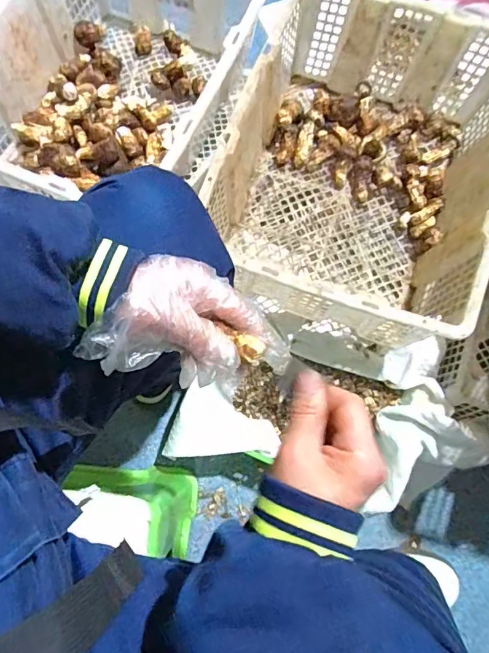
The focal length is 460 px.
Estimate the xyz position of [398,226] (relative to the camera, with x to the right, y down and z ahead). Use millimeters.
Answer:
(232, -153, 737)

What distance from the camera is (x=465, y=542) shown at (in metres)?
0.760

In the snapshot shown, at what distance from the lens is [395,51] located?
1.060 m

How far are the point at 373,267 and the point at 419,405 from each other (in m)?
0.214

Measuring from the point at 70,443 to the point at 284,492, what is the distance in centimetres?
21.6

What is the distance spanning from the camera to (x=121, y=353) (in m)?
0.327

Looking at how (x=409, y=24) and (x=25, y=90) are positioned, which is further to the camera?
(x=409, y=24)

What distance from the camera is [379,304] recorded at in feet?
1.766

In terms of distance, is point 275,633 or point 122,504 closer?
point 275,633

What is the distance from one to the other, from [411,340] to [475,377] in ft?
0.431

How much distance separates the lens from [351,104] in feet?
2.377

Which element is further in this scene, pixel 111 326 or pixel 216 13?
pixel 216 13

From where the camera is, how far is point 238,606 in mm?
257

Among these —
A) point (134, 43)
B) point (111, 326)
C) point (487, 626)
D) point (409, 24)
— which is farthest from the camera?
point (409, 24)

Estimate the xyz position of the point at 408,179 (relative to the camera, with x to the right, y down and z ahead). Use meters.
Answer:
(0.240, -0.218, 0.715)

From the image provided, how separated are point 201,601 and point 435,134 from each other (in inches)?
29.94

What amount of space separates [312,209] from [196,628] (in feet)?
1.974

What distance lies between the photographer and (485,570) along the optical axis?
75.2cm

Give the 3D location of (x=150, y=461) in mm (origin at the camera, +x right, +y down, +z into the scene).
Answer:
(-161, 229, 780)

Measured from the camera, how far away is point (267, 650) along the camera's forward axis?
24.5 centimetres

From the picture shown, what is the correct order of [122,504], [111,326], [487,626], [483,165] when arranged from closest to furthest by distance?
[111,326] < [122,504] < [483,165] < [487,626]

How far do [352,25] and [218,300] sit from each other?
1.961 ft

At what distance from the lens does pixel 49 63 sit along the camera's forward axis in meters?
0.757
